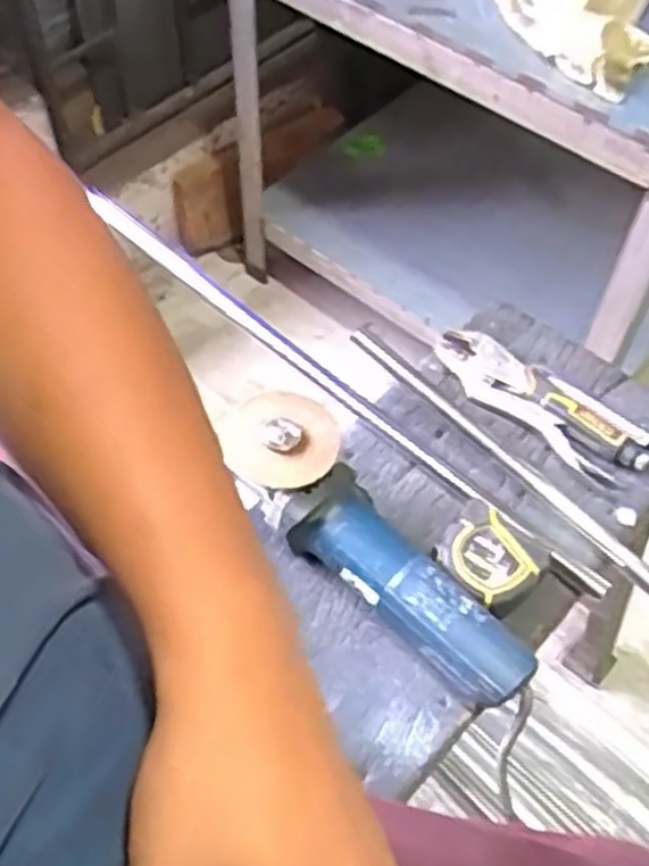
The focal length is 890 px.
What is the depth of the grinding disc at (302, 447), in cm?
71.4
